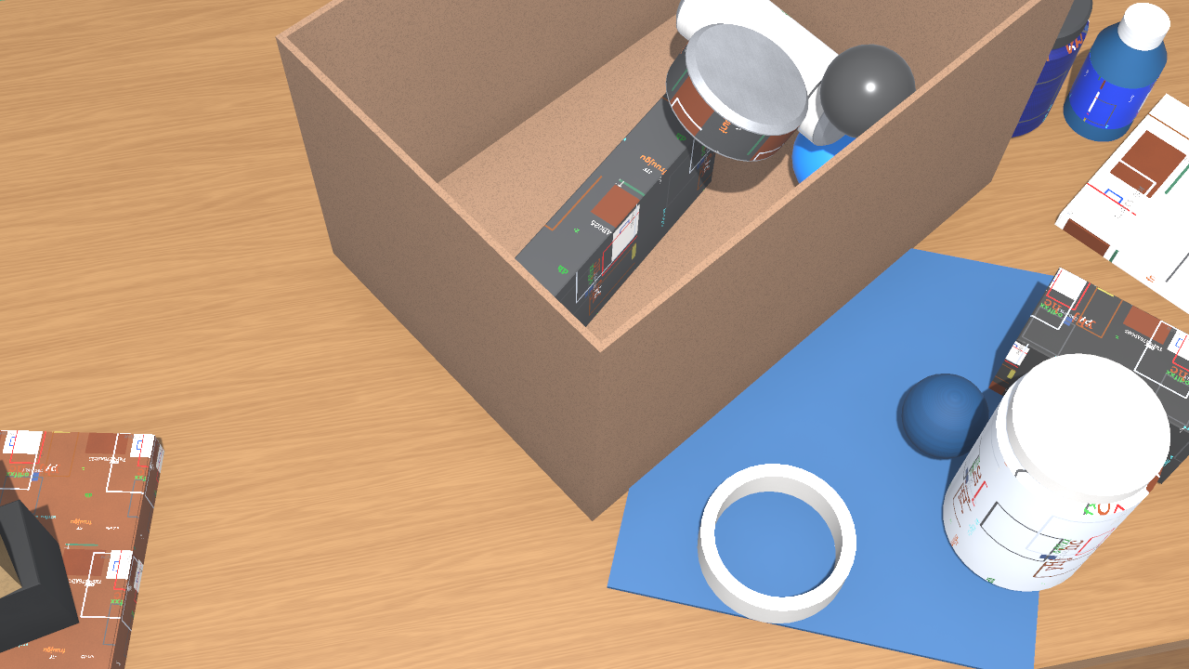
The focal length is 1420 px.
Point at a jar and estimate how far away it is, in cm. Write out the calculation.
Location: (1055, 471)
Opposite edges: (992, 414), (1114, 529)
Apparent size = sqrt((1114 - 992)^2 + (529 - 414)^2) = 168 px
Physical size ≈ 8.7 cm
Distance = focal length * physical size / apparent size = 1420 * 8.7 / 168 = 73.5 cm
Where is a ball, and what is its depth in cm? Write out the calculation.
Location: (945, 415)
Opposite edges: (921, 450), (965, 378)
Apparent size = sqrt((965 - 921)^2 + (450 - 378)^2) = 84 px
Physical size ≈ 5.1 cm
Distance = focal length * physical size / apparent size = 1420 * 5.1 / 84 = 86.2 cm
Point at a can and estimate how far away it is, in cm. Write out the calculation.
Location: (737, 92)
Opposite edges: (682, 49), (790, 135)
Apparent size = sqrt((790 - 682)^2 + (135 - 49)^2) = 138 px
Physical size ≈ 8.2 cm
Distance = focal length * physical size / apparent size = 1420 * 8.2 / 138 = 84.4 cm
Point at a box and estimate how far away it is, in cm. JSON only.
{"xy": [620, 213], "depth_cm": 87.3}
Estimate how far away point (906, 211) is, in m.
0.89
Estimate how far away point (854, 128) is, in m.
0.84
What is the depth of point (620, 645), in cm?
83.3
